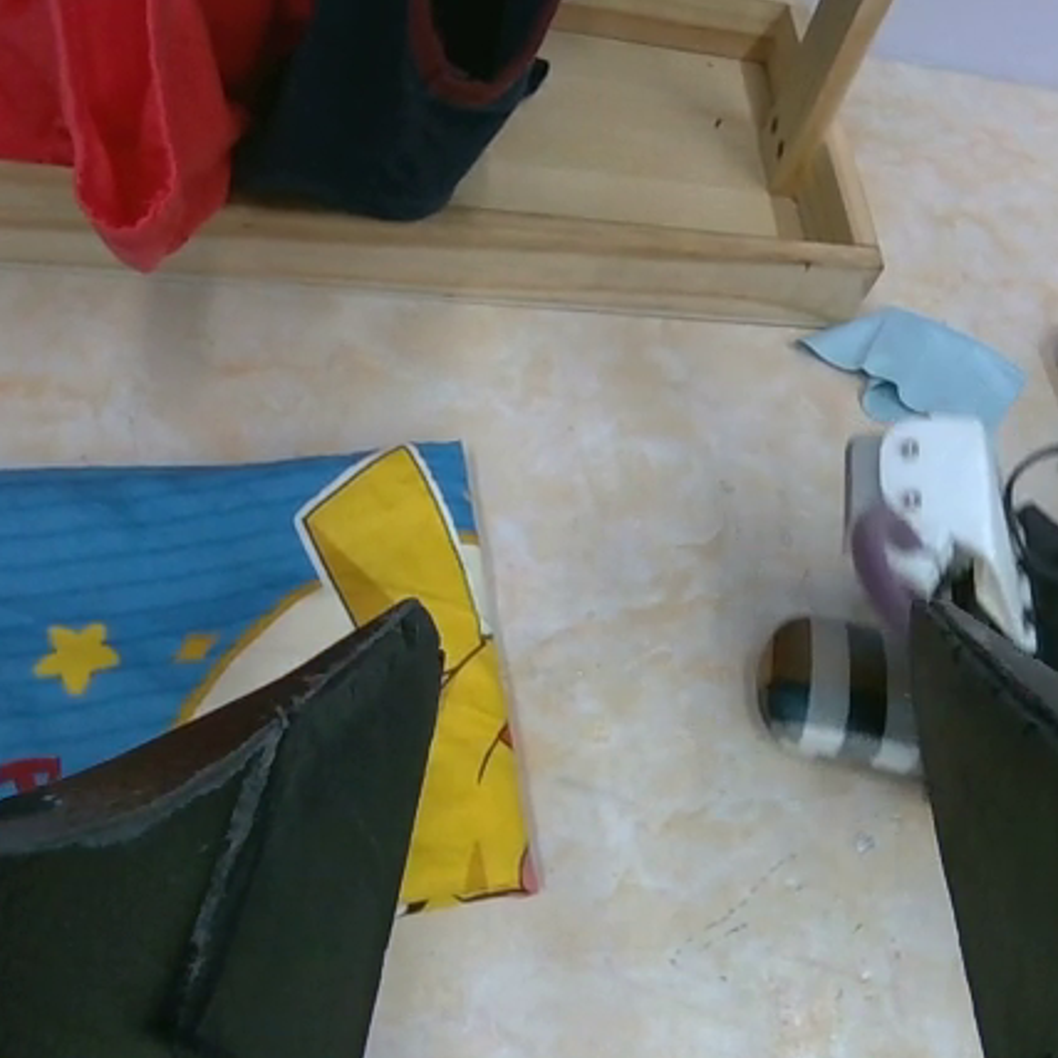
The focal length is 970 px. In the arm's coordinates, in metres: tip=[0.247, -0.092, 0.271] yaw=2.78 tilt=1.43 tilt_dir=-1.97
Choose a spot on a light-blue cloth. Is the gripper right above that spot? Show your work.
Light-blue cloth: at (918, 362)
Spot straight below the gripper: (501, 906)
Offset right in the image: about 0.202 m
Offset up in the image: about 0.294 m
Image right, in the arm's axes = (cos(yaw), sin(yaw)) = (cos(2.78), sin(2.78)) = (-0.935, 0.354)
Image up, in the arm's axes = (-sin(yaw), cos(yaw)) = (-0.354, -0.935)
Move = offset right * image right + offset up * image up = 0.202 * (-0.935, 0.354) + 0.294 * (-0.354, -0.935) = (-0.293, -0.203) m
Target = tip + move = (0.247, -0.092) + (-0.293, -0.203) = (-0.046, -0.295) m
Distance to move = sqrt((-0.293)^2 + (-0.203)^2) = 0.356 m
Lined up (within 0.02 m)? 0.356 >= 0.02, so no
